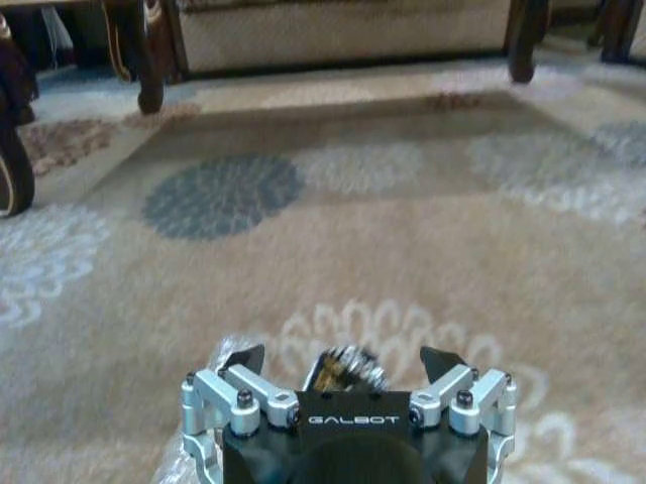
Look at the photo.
viewer distance to the point at (180, 210) = 699 mm
the point at (188, 294) depth estimate = 499 mm
the point at (493, 331) z-depth = 408 mm
the point at (224, 203) to the point at (461, 228) dist = 479 mm
point-to-point distance the point at (327, 311)–the point at (188, 294) = 218 mm
the point at (224, 203) range from camera = 706 mm
measured depth of the point at (461, 228) = 576 mm
